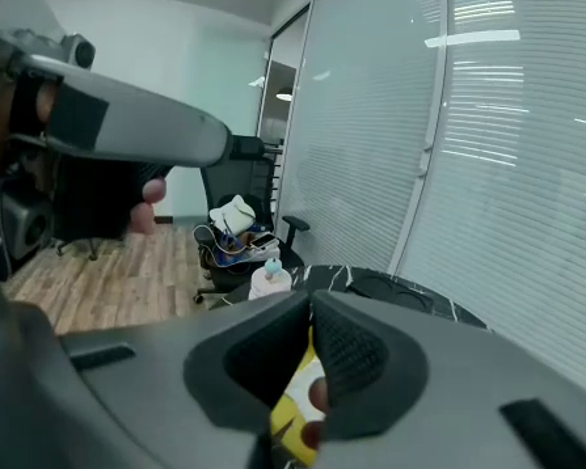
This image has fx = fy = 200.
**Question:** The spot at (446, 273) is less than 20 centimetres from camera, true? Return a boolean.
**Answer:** false

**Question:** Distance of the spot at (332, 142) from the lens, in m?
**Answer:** around 0.98 metres

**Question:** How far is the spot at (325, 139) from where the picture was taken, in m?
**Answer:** around 1.03 metres

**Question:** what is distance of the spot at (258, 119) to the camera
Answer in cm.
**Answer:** around 204 centimetres

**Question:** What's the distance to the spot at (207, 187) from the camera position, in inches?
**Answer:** around 48 inches

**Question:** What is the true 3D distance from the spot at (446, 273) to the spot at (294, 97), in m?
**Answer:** around 1.45 metres

